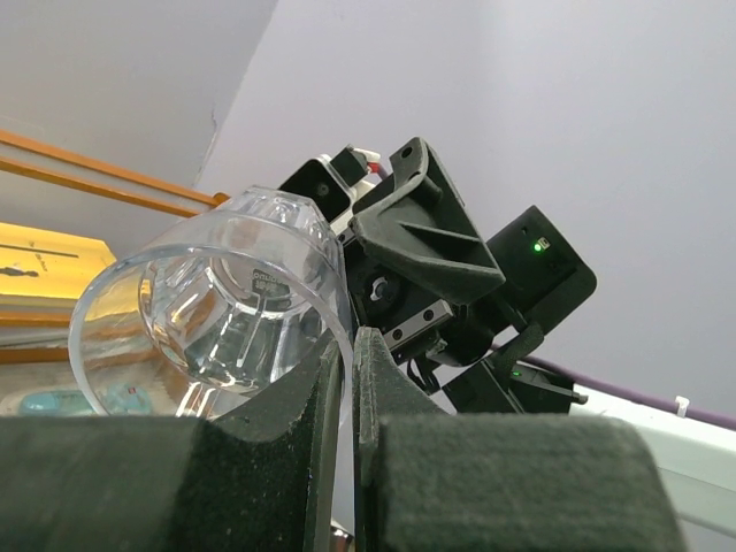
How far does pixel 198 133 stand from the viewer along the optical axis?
73.0cm

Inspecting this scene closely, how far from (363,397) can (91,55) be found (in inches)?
25.12

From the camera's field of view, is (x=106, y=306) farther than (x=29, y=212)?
No

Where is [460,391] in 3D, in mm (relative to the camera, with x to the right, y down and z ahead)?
(55, 68, 281)

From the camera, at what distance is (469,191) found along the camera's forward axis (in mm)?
593

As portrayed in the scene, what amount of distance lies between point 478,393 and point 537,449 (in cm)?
25.4

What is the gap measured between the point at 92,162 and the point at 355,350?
0.54 metres

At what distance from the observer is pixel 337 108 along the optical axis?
2.199ft

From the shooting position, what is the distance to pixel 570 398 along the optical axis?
26.5 cm

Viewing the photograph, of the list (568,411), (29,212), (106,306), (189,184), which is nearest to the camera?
(106,306)

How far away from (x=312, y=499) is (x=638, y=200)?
56.5 centimetres

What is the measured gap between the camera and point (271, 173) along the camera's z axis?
71.9 centimetres

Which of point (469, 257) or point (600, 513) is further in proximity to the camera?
point (469, 257)

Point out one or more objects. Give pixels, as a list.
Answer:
- glass (213, 309)

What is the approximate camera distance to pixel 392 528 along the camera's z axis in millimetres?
29

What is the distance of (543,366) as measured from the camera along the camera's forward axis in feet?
1.01

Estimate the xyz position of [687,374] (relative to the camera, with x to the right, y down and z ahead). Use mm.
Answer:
(355, 104, 503)

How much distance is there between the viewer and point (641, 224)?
1.687 feet
